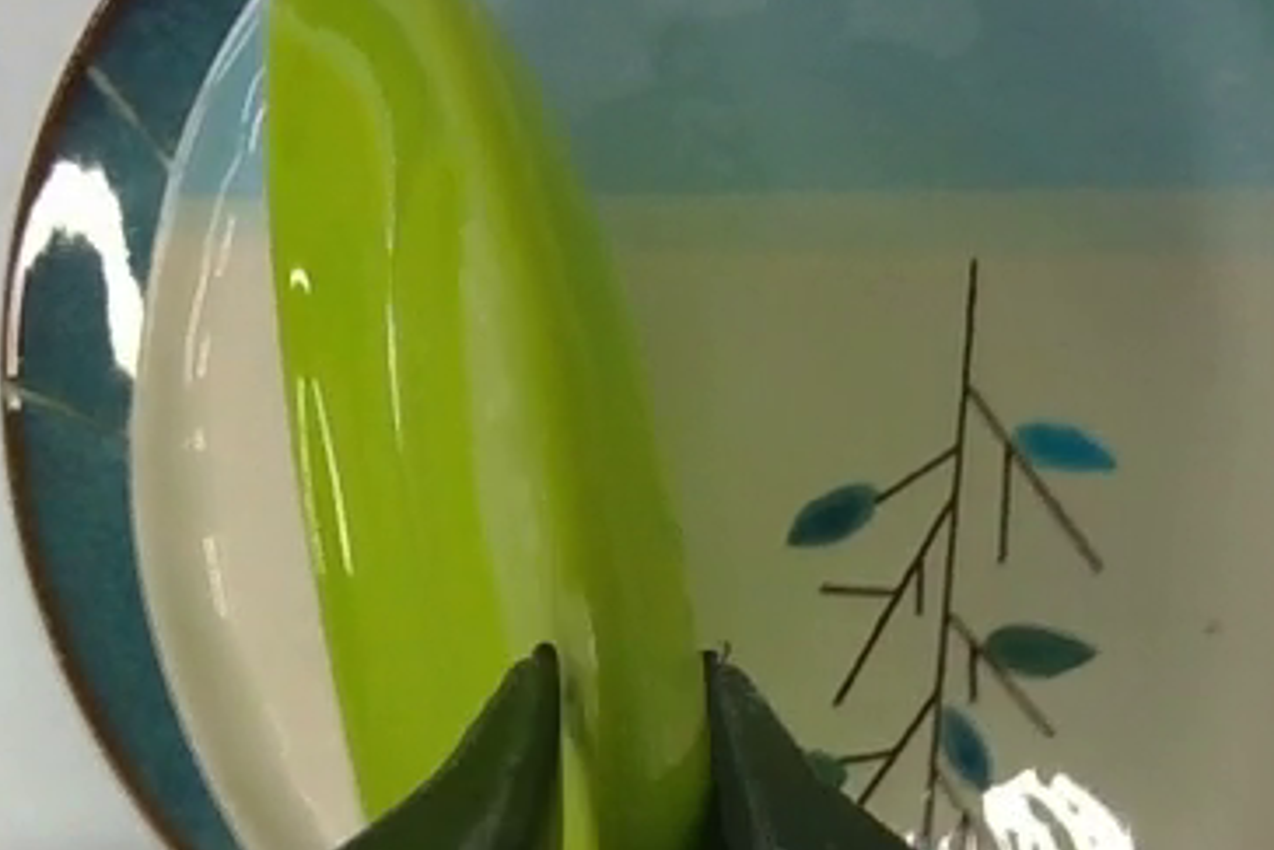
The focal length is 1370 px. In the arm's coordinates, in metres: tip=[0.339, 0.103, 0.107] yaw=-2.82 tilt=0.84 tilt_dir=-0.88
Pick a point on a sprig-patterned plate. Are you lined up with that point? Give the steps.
Sprig-patterned plate: at (1114, 362)
Where the gripper would land if it went straight down: (758, 619)
Error right in the picture ≈ 0.046 m
Error up in the picture ≈ 0.035 m
Picture right, in the arm's axes = (cos(yaw), sin(yaw)) = (cos(-2.82), sin(-2.82)) = (-0.949, -0.316)
Picture up, in the arm's axes = (-sin(yaw), cos(yaw)) = (0.316, -0.949)
Move = error right × picture right + error up × picture up = 0.046 × (-0.949, -0.316) + 0.035 × (0.316, -0.949) = (-0.033, -0.048) m
Target = tip + move = (0.339, 0.103) + (-0.033, -0.048) = (0.306, 0.055) m
Distance to move = √((-0.033)² + (-0.048)²) = 0.058 m
Lined up (within 0.02 m)? 0.058 ≥ 0.02, so no
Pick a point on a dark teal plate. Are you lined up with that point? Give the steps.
Dark teal plate: at (78, 327)
Where the gripper would land if it went straight down: (758, 619)
Error right in the picture ≈ -0.129 m
Error up in the picture ≈ 0.043 m
Picture right, in the arm's axes = (cos(yaw), sin(yaw)) = (cos(-2.82), sin(-2.82)) = (-0.949, -0.316)
Picture up, in the arm's axes = (-sin(yaw), cos(yaw)) = (0.316, -0.949)
Move = error right × picture right + error up × picture up = -0.129 × (-0.949, -0.316) + 0.043 × (0.316, -0.949) = (0.136, 0.000) m
Target = tip + move = (0.339, 0.103) + (0.136, 0.000) = (0.475, 0.103) m
Distance to move = √(0.136² + 0.000²) = 0.136 m
Lined up (within 0.02 m)? 0.136 ≥ 0.02, so no
